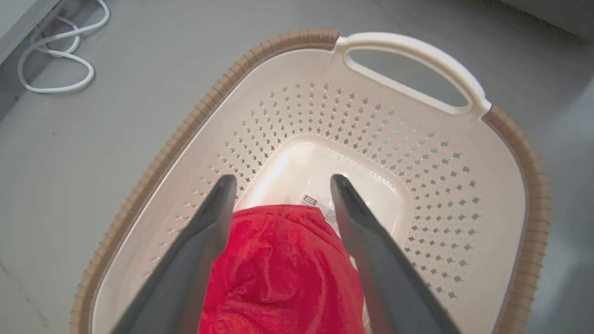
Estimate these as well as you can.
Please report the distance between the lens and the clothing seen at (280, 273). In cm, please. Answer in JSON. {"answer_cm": 22.8}
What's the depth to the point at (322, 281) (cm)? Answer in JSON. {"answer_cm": 21.8}
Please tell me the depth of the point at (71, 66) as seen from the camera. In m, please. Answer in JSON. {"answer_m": 0.382}
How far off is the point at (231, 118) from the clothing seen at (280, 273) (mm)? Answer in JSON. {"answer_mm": 148}
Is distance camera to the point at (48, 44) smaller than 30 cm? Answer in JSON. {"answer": false}
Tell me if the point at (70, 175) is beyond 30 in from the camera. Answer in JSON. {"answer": false}
